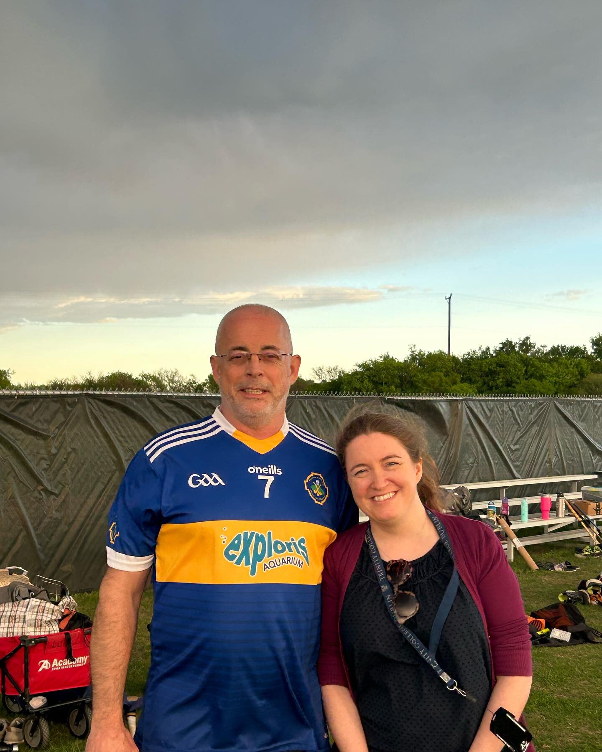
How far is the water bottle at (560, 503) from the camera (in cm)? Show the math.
Endpoints: (560, 492), (560, 518)
Real size: about 39.5 cm
Apparent size = 518 - 492 = 26 px
Focal length: about 670 px
Depth = focal length * real size / apparent size = 670 * 39.5 / 26 = 1017.9 cm
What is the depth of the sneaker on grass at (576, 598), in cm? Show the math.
Endpoints: (557, 597), (589, 597)
Real size: about 34.2 cm
Apparent size = 589 - 557 = 32 px
Depth = focal length * real size / apparent size = 670 * 34.2 / 32 = 716.1 cm
